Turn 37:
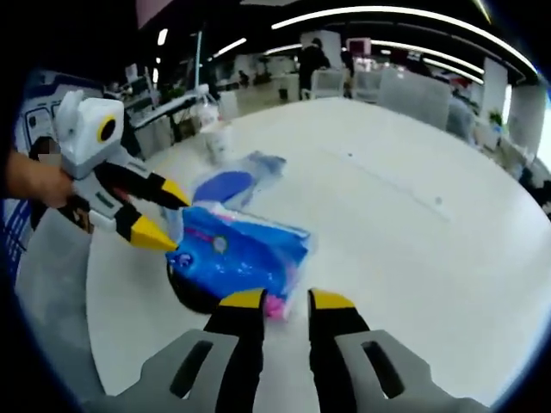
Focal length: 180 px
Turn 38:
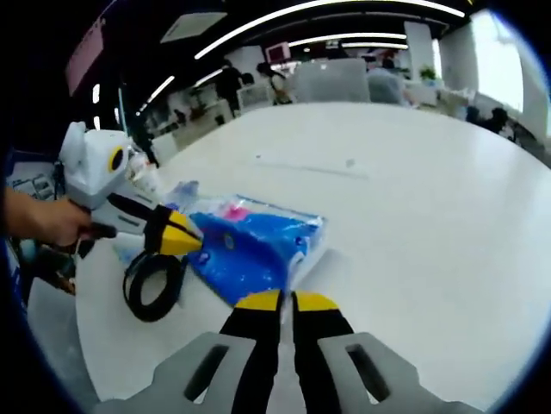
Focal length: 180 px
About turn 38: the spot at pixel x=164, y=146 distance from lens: 63.0in.
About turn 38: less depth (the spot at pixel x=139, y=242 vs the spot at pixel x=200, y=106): The spot at pixel x=139, y=242.
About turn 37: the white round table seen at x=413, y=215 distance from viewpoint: 8.5in.
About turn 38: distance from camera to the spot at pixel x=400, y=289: 5.0in.
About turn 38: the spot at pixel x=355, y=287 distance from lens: 5.7in.
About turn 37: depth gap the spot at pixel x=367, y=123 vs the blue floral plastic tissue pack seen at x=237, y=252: 13.1in.
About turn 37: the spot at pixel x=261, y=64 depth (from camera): 157.6in.
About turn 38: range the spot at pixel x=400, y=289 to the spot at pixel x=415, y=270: 1.1in.
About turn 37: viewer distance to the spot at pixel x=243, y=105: 158.8in.
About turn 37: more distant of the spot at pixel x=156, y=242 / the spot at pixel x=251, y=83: The spot at pixel x=251, y=83.
